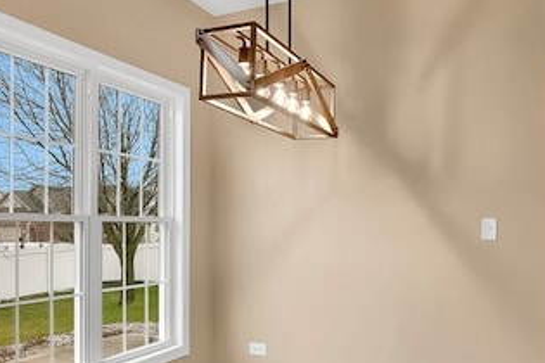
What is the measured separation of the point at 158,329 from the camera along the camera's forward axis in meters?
3.80

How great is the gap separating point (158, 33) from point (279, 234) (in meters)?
1.64

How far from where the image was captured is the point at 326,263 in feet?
12.6

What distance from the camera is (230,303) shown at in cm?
415

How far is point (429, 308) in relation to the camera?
11.6ft

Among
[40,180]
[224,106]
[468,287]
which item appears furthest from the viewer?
[468,287]

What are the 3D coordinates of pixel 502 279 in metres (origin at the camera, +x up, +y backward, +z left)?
(-0.62, -3.37, -1.44)

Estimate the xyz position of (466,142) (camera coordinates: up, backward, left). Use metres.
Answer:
(0.24, -3.54, -1.24)

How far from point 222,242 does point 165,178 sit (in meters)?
0.69

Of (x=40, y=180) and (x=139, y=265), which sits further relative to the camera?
(x=139, y=265)

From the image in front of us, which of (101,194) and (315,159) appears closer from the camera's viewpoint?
(101,194)

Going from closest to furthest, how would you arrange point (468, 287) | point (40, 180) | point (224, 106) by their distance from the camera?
1. point (224, 106)
2. point (40, 180)
3. point (468, 287)

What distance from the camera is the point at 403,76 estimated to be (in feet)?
12.3

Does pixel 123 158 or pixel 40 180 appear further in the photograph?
pixel 123 158

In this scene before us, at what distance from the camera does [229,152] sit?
14.0ft

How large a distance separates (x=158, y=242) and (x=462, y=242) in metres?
2.09

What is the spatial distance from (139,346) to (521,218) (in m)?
2.61

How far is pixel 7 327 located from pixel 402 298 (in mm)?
2421

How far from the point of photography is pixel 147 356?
11.3 feet

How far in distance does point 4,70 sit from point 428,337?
297 centimetres

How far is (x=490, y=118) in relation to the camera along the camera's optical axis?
11.5ft

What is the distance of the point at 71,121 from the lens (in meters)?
3.05

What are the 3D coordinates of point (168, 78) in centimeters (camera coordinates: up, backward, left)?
(70, -381, 73)
